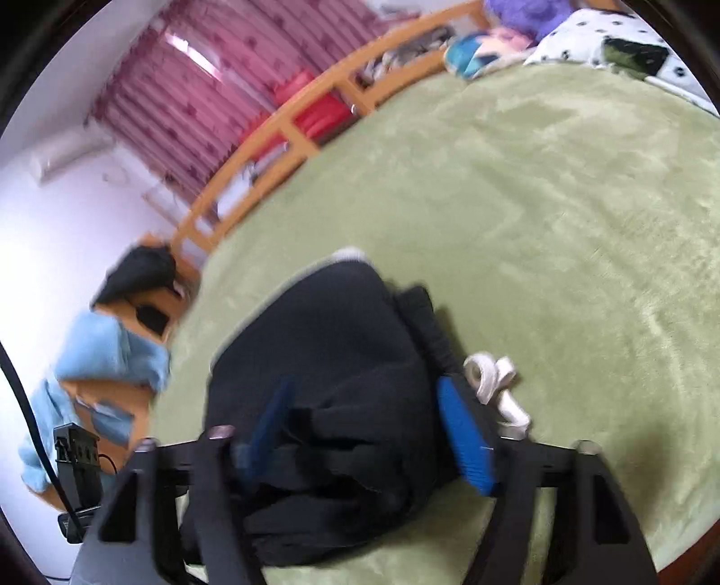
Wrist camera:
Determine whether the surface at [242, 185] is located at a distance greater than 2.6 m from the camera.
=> nope
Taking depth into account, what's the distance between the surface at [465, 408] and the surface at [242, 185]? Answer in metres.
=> I'd say 2.19 m.
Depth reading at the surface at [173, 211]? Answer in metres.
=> About 2.04 m.
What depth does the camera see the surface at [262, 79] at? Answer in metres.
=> The camera is 1.54 m from the surface at [262, 79].
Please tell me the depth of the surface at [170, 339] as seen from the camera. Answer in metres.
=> It's about 0.97 m away.
